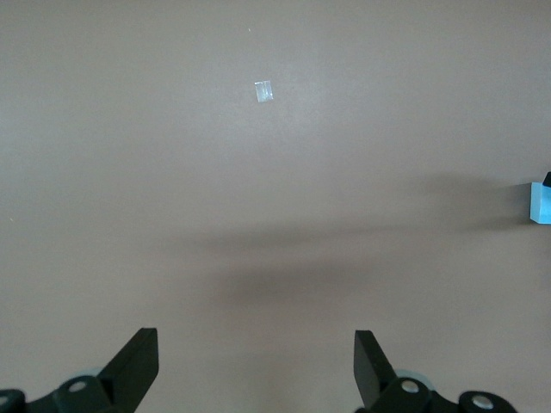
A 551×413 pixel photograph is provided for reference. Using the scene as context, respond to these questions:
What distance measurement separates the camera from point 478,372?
0.586 metres

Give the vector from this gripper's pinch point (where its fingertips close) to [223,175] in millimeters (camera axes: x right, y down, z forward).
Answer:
(-77, -117, 370)

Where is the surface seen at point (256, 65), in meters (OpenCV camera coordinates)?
(-0.033, -0.219, 0.504)

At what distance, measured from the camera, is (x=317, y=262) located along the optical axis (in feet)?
1.826

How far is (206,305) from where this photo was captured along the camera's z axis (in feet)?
1.880

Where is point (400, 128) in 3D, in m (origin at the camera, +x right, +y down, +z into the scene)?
(0.191, -0.127, 0.517)

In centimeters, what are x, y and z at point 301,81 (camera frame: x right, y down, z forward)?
(3.6, -19.6, 50.7)

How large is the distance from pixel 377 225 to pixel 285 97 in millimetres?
251

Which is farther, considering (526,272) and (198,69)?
(526,272)

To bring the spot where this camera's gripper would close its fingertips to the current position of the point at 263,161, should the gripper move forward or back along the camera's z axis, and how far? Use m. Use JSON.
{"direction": "forward", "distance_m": 0.365}

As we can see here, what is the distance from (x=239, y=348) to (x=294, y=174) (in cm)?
32.1

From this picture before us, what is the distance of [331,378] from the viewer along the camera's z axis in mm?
594

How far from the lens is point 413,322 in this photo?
1.876 ft

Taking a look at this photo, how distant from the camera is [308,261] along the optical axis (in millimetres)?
557

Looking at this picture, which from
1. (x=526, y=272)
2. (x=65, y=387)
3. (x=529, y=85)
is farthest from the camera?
(x=526, y=272)

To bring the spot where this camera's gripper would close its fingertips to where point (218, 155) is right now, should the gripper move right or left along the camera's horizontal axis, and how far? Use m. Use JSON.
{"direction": "left", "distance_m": 0.085}

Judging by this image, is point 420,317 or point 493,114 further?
point 420,317

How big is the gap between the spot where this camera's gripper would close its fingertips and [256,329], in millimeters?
441

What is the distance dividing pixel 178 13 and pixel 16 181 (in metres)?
0.375

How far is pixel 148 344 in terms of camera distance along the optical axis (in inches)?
5.51

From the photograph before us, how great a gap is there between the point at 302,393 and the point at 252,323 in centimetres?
16.3

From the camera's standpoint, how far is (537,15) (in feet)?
1.593

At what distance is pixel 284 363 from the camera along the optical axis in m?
0.589

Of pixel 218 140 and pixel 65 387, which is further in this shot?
pixel 218 140

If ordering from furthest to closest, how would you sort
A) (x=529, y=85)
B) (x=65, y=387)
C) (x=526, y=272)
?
(x=526, y=272), (x=529, y=85), (x=65, y=387)

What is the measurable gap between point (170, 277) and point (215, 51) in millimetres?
371

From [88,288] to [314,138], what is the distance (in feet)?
1.511
